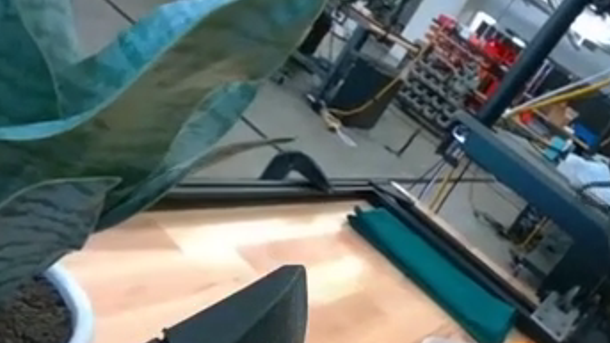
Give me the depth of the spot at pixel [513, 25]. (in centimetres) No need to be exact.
472 centimeters

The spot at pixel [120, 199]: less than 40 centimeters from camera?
Yes

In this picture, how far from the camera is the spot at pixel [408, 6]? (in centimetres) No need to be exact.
488 centimeters

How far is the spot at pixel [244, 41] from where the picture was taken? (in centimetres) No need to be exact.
16 centimeters

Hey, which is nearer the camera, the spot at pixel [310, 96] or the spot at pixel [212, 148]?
The spot at pixel [212, 148]

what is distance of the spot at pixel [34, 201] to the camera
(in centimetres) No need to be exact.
21 centimeters

